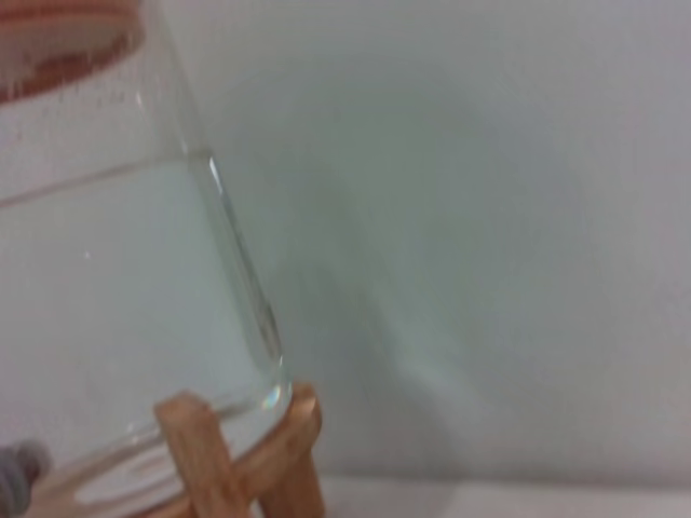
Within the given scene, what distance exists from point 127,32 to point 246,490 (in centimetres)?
19.8

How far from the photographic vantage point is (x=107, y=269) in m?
0.281

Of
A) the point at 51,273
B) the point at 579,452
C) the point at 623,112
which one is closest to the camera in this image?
the point at 51,273

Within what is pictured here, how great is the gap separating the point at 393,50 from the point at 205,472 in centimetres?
24.0

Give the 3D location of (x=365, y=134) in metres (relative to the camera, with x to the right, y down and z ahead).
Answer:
(0.007, -0.075, 0.384)

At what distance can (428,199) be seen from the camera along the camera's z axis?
379 millimetres

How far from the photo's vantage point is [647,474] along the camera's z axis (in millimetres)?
367

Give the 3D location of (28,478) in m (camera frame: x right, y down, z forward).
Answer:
(-0.129, 0.087, 0.263)

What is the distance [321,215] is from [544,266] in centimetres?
14.3

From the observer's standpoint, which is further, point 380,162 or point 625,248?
point 380,162

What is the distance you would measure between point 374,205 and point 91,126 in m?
0.175

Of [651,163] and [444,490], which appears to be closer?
[651,163]

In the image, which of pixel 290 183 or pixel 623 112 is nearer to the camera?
pixel 623 112

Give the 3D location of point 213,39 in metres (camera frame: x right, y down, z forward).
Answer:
(-0.088, -0.140, 0.414)

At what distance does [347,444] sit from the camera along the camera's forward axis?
472 millimetres

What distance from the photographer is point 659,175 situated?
0.317 m

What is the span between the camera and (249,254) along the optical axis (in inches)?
18.08

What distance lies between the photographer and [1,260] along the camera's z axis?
0.269 m

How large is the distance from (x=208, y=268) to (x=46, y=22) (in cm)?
11.8

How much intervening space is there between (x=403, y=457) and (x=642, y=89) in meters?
0.276

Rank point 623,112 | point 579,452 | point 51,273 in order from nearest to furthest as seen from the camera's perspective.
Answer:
point 51,273 < point 623,112 < point 579,452

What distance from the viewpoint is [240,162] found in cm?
43.6

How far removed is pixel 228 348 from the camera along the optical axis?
30.4 cm
